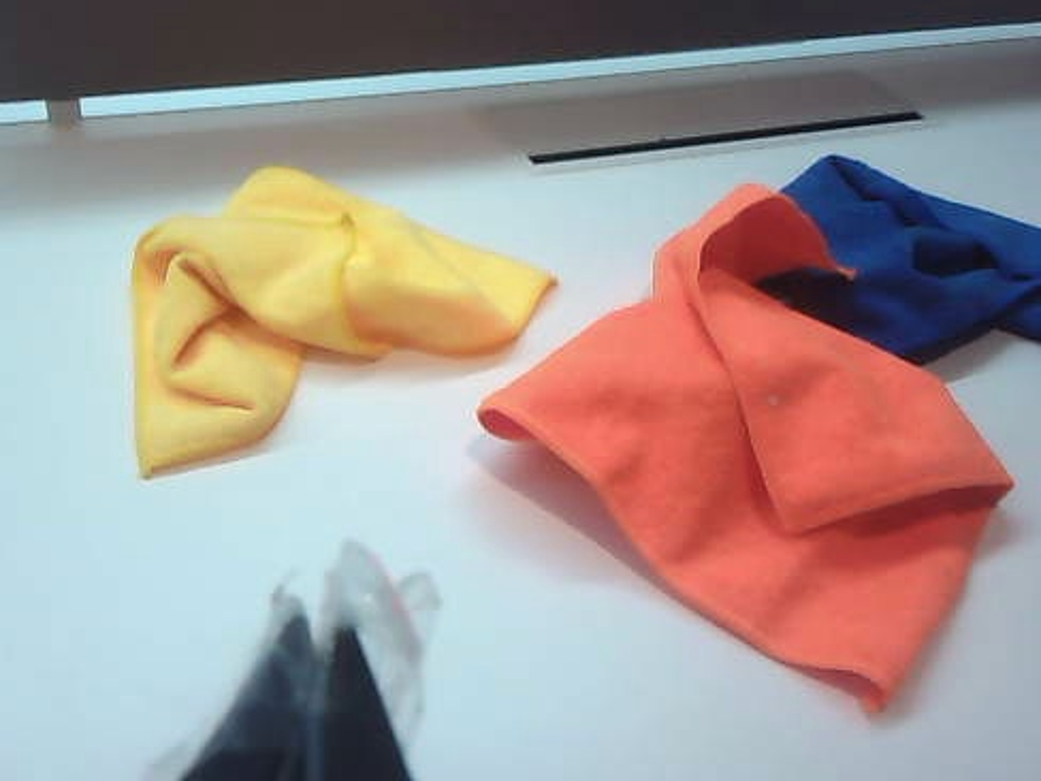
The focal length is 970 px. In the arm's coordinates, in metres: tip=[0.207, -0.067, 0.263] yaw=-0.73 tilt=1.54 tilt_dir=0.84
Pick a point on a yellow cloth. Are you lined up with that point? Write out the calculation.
Yellow cloth: at (303, 263)
Where the gripper would land if lowered vertically: below the image
Error right in the image ≈ -0.046 m
Error up in the image ≈ 0.387 m
Image right, in the arm's axes = (cos(yaw), sin(yaw)) = (cos(-0.73), sin(-0.73)) = (0.745, -0.667)
Image up, in the arm's axes = (-sin(yaw), cos(yaw)) = (0.667, 0.745)
Move = error right × image right + error up × image up = -0.046 × (0.745, -0.667) + 0.387 × (0.667, 0.745) = (0.224, 0.319) m
Target = tip + move = (0.207, -0.067) + (0.224, 0.319) = (0.431, 0.252) m
Distance to move = √(0.224² + 0.319²) = 0.390 m
Lined up (within 0.02 m)? 0.390 ≥ 0.02, so no
